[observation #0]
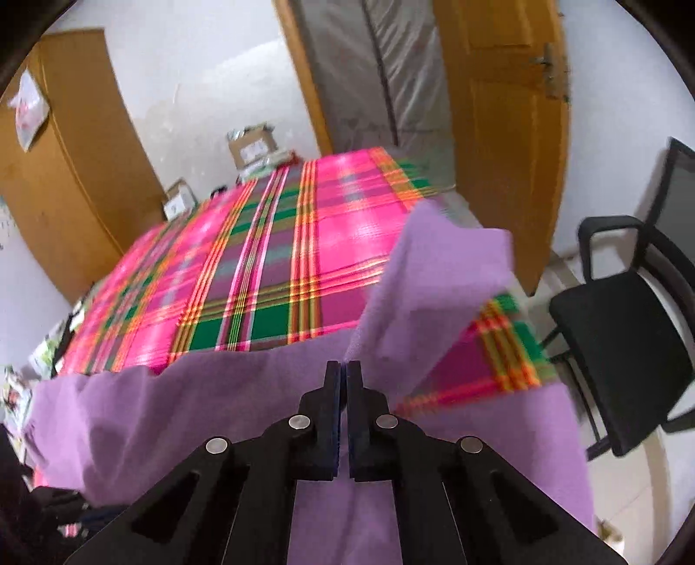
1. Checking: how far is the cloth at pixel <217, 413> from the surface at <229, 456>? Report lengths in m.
0.132 metres
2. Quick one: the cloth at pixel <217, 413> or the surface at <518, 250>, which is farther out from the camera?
The surface at <518, 250>
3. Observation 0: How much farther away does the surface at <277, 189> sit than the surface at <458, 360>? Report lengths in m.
0.300 metres
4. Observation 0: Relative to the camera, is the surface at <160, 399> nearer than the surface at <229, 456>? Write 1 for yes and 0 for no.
0
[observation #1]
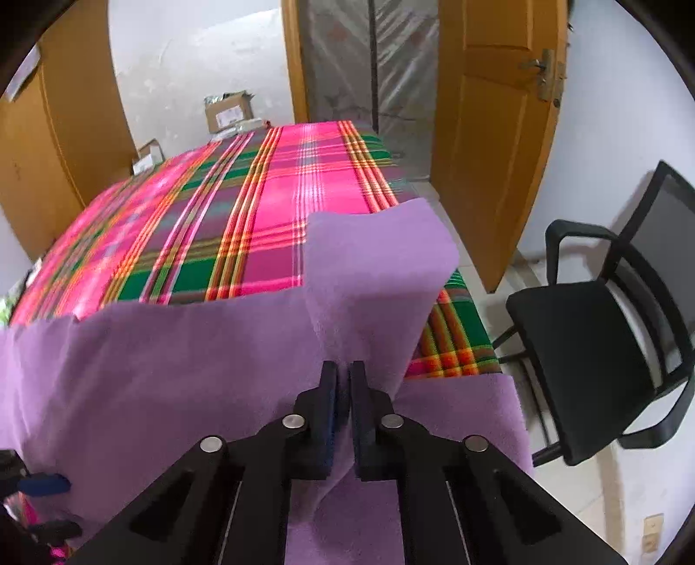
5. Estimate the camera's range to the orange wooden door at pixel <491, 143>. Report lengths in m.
0.822 metres
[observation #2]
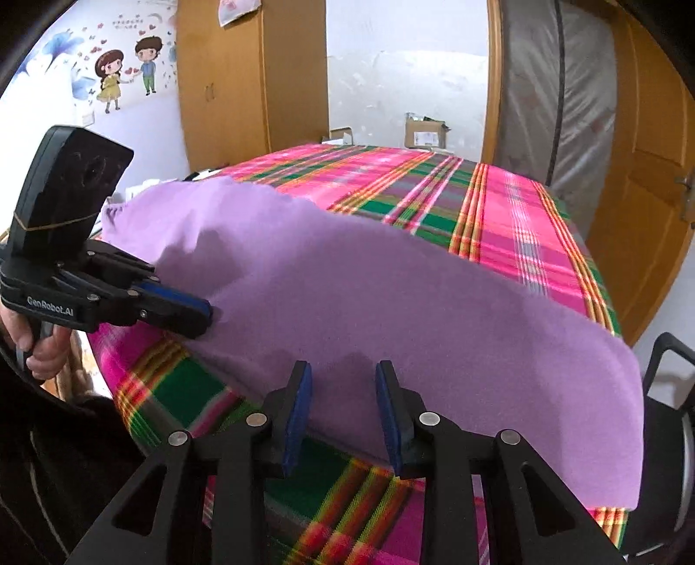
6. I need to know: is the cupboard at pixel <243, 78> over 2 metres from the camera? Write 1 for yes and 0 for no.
0
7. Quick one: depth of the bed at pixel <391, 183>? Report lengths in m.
0.379 metres
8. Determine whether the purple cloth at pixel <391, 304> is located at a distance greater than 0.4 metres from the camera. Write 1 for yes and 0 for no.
0
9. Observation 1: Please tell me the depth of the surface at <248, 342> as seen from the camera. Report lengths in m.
0.153 metres
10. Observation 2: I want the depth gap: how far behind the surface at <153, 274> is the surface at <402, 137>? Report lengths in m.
1.158 metres
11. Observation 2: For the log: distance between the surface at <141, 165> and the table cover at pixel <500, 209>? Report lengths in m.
1.871 metres
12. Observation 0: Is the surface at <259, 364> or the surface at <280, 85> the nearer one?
The surface at <259, 364>
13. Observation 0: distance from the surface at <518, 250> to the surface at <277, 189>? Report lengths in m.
1.059 metres
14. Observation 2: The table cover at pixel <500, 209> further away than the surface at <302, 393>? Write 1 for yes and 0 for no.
1
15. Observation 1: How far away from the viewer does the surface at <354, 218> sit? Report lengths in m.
0.214 metres
